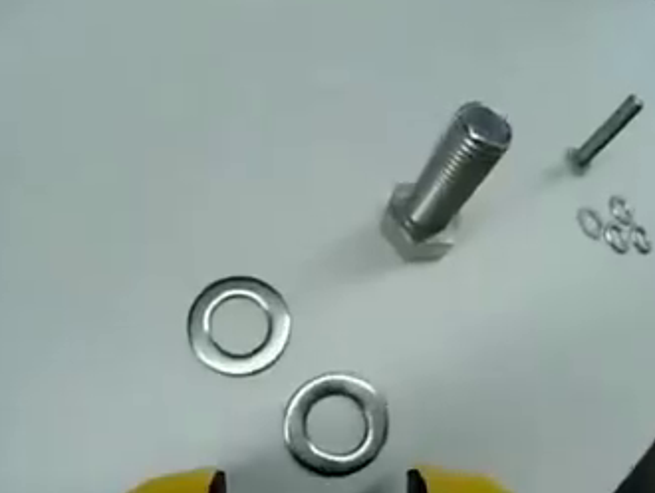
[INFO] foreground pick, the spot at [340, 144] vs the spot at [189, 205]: the spot at [189, 205]
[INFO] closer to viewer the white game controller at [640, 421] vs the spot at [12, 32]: white game controller not visible
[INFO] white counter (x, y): [6, 140]
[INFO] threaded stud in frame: 1
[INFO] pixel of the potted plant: not visible
